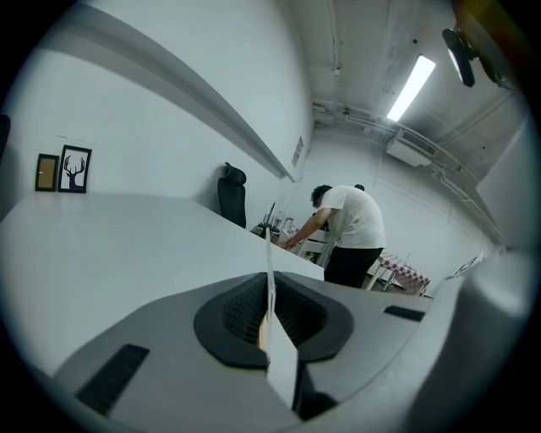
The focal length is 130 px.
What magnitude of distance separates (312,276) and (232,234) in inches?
15.14

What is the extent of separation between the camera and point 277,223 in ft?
8.437

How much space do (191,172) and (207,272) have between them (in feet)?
2.517

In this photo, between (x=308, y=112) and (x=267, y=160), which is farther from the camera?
(x=308, y=112)

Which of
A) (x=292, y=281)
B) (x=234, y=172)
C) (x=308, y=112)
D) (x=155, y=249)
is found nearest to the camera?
(x=292, y=281)

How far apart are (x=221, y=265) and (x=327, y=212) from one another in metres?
0.786

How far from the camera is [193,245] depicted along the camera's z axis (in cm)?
36.3

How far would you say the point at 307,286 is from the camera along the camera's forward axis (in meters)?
0.079

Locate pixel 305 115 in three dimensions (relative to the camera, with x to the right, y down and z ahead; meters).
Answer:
(0.608, -1.631, 1.786)

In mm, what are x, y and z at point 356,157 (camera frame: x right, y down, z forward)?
(1852, -1174, 2283)

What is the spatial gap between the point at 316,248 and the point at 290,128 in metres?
1.513

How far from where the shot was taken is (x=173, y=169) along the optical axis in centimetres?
66.3

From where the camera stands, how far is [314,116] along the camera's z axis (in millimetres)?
2195

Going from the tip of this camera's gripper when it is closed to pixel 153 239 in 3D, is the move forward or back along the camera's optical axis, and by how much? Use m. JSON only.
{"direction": "forward", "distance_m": 0.182}

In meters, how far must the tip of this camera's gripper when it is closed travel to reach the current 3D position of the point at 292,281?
0.024

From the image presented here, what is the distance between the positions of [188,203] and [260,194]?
115.1cm

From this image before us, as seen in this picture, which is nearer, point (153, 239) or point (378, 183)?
point (153, 239)

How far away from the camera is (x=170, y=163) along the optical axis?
0.627 meters

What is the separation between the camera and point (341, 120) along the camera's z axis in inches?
80.81

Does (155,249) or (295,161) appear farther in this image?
(295,161)

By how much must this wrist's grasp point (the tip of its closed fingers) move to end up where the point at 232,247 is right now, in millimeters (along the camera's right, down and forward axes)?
(-147, 76, 346)

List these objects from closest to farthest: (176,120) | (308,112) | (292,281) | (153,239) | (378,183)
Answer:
(292,281) → (153,239) → (176,120) → (308,112) → (378,183)

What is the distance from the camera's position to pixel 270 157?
5.203ft

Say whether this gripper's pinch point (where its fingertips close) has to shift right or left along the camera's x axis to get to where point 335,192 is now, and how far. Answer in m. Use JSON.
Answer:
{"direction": "right", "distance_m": 0.486}

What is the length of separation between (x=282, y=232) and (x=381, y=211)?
230.4 cm

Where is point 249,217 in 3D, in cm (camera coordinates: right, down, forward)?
(-27.3, 7.0, 177.2)

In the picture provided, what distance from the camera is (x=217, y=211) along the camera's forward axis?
1164 mm
